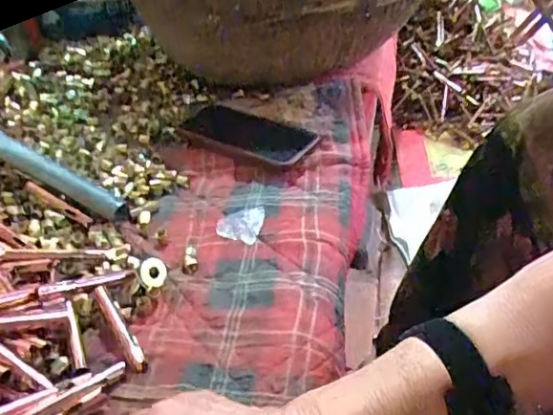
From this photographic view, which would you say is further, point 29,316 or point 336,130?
point 336,130

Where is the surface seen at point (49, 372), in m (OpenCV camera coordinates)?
(-0.168, 0.122, 0.421)

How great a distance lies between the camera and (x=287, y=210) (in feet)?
1.83

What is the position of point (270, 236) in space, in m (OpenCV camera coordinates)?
(-0.005, 0.027, 0.530)

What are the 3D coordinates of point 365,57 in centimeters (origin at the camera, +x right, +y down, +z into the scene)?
(12.0, -20.2, 75.8)

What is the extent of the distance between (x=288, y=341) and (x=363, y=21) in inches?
16.49

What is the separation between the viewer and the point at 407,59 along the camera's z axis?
1776 millimetres

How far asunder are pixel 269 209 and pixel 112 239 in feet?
0.50

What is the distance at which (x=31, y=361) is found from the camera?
414mm

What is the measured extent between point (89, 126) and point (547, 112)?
0.51 metres

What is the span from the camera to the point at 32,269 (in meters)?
0.48

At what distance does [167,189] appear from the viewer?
610 mm

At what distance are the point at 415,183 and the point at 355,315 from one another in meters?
0.60

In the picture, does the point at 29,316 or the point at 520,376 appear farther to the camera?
the point at 29,316

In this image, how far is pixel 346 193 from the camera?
577 mm

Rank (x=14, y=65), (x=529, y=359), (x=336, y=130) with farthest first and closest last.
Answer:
(x=14, y=65) > (x=336, y=130) > (x=529, y=359)

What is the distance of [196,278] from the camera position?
1.614ft

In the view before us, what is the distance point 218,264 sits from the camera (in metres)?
0.50

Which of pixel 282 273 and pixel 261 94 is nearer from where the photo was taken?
pixel 282 273

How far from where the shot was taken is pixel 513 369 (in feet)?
0.98

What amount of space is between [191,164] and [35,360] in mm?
272

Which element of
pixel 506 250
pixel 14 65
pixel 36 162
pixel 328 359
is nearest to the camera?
pixel 328 359

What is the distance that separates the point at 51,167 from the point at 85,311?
188 millimetres
